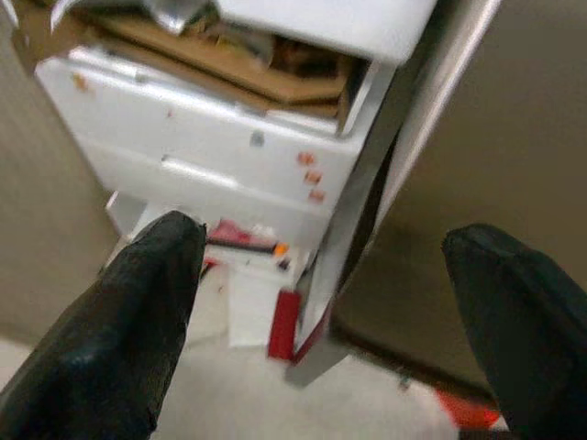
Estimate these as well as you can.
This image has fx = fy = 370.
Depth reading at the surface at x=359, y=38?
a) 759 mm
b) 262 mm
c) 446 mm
b
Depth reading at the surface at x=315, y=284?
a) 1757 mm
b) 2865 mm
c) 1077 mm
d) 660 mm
d
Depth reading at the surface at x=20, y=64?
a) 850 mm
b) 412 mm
b
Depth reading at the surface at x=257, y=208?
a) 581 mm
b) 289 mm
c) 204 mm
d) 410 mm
a
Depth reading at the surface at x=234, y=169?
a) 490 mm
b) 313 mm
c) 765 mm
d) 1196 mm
a
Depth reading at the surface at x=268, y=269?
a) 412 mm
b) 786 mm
b
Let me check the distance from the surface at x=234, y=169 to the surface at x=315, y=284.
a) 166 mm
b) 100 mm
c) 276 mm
c
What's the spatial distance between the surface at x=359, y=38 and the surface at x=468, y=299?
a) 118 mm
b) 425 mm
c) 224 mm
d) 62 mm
c
